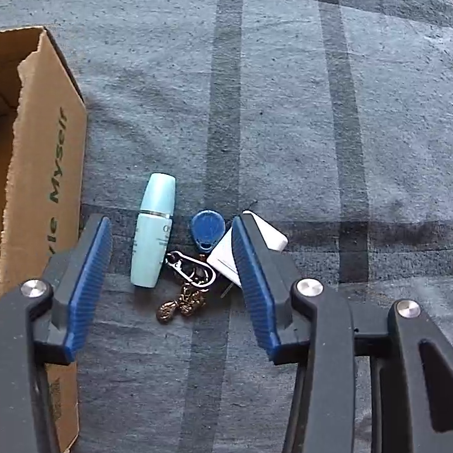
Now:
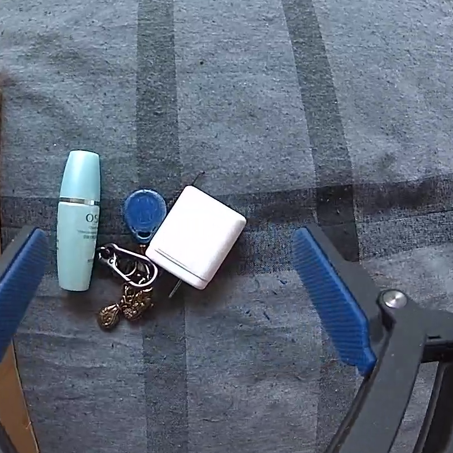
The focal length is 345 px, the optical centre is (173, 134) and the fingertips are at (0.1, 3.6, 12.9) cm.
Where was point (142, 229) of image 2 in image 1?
[204, 242]
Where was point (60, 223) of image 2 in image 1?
[139, 231]
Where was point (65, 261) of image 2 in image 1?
[140, 261]
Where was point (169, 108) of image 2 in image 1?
[233, 147]
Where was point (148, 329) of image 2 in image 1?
[198, 324]
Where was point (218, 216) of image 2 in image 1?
[267, 235]
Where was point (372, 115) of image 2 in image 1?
[388, 168]
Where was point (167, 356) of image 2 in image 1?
[211, 347]
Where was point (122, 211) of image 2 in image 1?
[189, 226]
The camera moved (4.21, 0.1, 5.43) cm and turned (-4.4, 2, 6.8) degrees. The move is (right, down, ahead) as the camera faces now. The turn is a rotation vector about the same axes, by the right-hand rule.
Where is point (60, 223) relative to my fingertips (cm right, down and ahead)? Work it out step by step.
Same point in image 1: (139, 231)
Lens distortion: too large to triangulate
Estimated depth ~ 19.4 cm
Right of the camera ~ -6.8 cm
Down from the camera ~ 5.4 cm
Offset = (right, down, depth) - fingertips = (-6.8, 5.4, 19.4) - (0.1, 3.6, 12.9) = (-6.9, 1.8, 6.5) cm
Would closing now pinch that exact spot? no
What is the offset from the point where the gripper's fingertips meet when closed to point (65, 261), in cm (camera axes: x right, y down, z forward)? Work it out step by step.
Same point in image 1: (140, 261)
Lens distortion: too large to triangulate
Estimated depth ~ 18.7 cm
Right of the camera ~ -6.4 cm
Down from the camera ~ 7.5 cm
Offset = (right, down, depth) - fingertips = (-6.4, 7.5, 18.7) - (0.1, 3.6, 12.9) = (-6.5, 3.9, 5.8) cm
Would closing now pinch that exact spot? no
